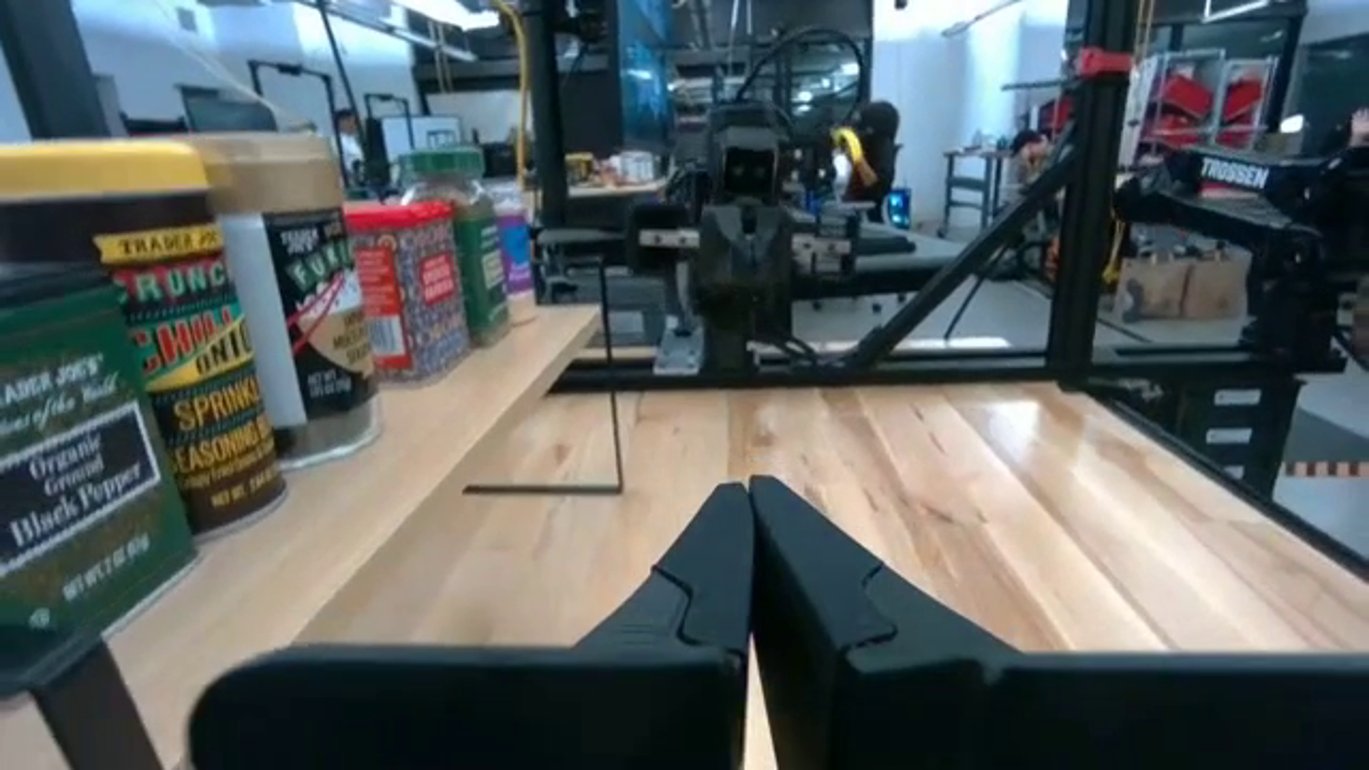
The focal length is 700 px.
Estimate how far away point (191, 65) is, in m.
4.098
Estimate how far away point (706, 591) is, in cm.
6.8
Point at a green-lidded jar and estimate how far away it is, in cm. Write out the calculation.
Pixel: (443, 170)
Endpoints: (436, 147), (481, 343)
Size in the image = √((481 - 436)² + (343 - 147)²) = 201 px
Actual size ≈ 11.1 cm
Distance = focal length × actual size / size in the image = 700 × 11.1 / 201 = 38.7 cm
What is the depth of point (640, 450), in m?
0.642
